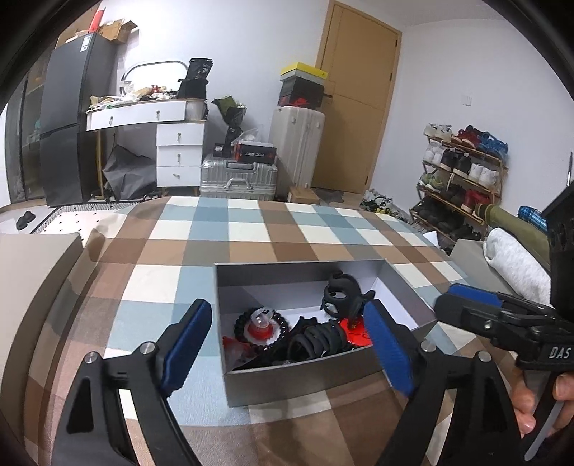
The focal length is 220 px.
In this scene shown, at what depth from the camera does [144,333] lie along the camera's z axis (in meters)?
0.161

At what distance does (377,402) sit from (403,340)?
129mm

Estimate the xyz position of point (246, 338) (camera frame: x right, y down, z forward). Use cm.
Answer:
(-3.6, 8.4, 18.3)

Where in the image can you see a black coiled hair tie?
[319,337]

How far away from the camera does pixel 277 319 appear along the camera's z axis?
8.05 inches

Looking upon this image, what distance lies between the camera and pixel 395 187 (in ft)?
6.439

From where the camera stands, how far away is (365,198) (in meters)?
2.117

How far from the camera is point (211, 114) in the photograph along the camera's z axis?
1.523 metres

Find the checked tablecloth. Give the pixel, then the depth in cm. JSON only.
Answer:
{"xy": [251, 229], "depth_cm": 36.5}

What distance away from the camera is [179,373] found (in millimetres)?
62

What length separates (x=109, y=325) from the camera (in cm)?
15.2

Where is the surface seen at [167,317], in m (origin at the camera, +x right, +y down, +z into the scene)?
(-0.117, 0.071, 0.185)

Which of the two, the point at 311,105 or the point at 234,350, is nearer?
the point at 234,350

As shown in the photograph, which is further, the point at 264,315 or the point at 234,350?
the point at 264,315

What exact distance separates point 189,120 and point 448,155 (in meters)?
1.735

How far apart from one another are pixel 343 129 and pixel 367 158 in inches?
17.55

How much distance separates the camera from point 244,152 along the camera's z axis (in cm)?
121.9

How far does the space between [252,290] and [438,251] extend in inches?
18.92

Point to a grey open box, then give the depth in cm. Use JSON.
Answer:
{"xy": [298, 384], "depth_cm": 12.4}

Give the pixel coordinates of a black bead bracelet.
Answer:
(239, 323)

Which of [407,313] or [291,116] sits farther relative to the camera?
[291,116]

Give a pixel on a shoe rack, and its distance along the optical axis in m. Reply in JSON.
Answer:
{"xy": [463, 176], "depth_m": 1.019}

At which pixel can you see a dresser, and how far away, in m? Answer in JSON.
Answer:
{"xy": [179, 154], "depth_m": 1.303}
